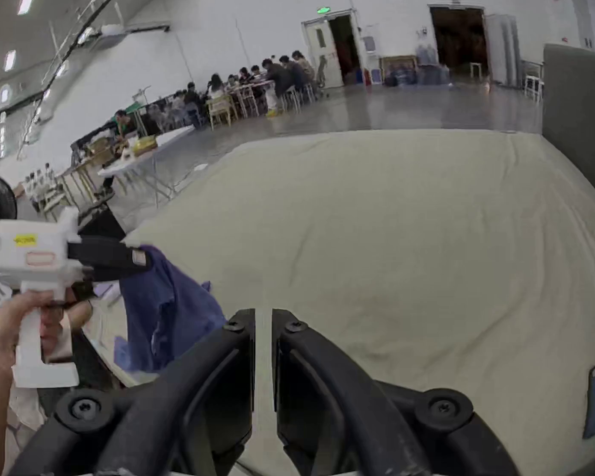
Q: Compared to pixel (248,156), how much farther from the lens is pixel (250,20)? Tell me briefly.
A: Depth difference is 3.64 m.
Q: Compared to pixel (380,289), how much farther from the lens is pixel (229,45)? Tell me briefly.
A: Depth difference is 5.12 m.
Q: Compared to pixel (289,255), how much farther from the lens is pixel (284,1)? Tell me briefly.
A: Depth difference is 3.77 m.
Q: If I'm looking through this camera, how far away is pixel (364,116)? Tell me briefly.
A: Estimated at 3.30 m.
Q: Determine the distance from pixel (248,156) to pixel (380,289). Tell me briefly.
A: Somewhere around 1.11 m.
